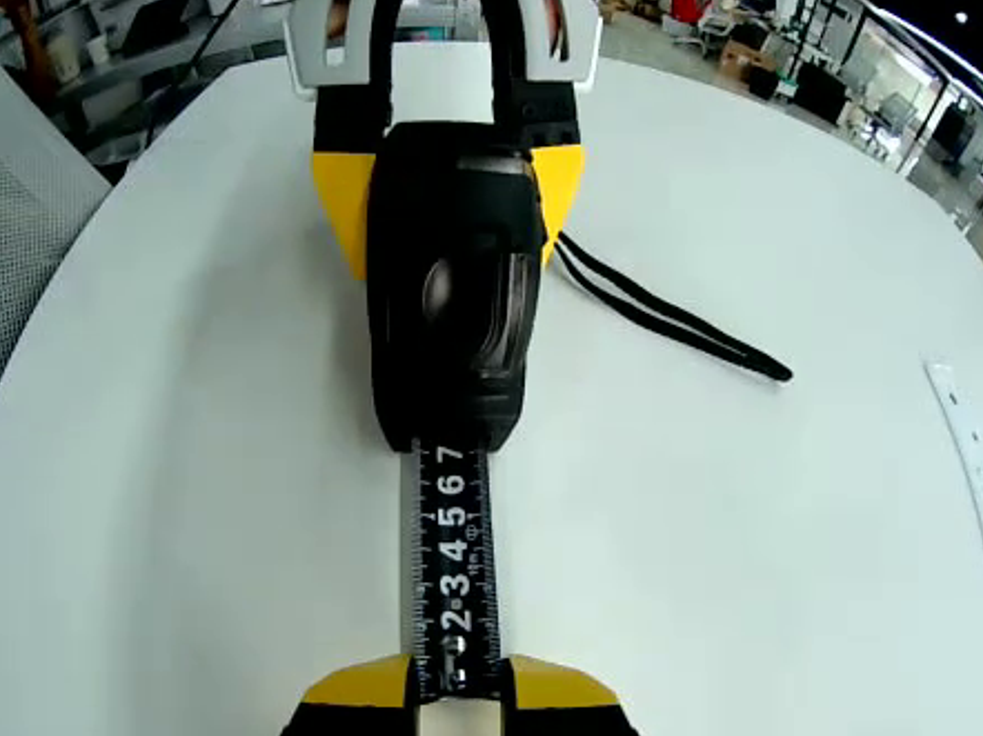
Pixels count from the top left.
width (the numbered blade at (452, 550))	2.1 cm
